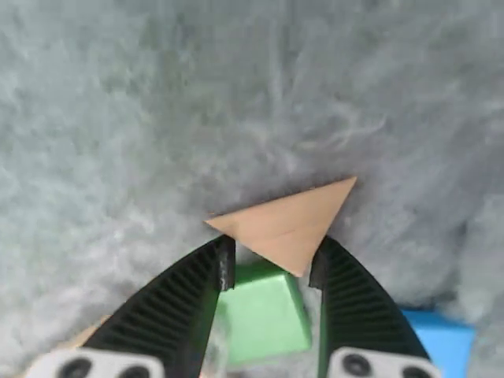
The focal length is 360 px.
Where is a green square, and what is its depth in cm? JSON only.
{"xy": [263, 314], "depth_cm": 12.9}
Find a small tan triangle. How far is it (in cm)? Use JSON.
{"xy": [287, 220], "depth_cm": 11.0}
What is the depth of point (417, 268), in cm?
12.0
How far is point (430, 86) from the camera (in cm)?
9.5
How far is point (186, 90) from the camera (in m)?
0.10
